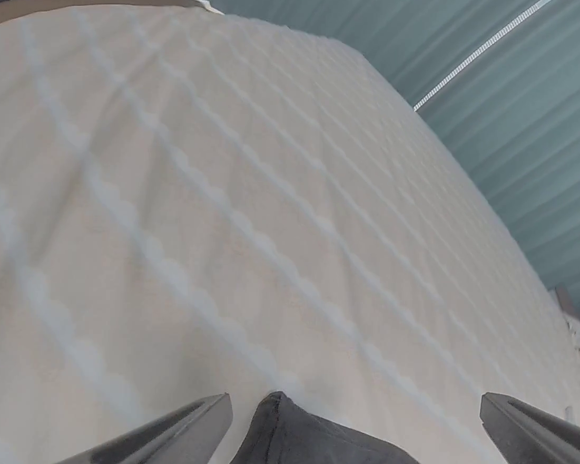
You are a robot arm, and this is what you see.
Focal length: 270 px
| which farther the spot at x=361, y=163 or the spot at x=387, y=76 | the spot at x=387, y=76 |
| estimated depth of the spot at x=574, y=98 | 72.8 cm |
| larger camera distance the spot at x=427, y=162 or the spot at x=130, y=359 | the spot at x=427, y=162 |
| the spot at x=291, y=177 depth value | 31.8 cm |
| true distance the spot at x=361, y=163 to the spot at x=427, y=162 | 34.4 cm |
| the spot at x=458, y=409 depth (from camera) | 24.1 cm |
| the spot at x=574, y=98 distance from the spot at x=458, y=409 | 139.9 cm |
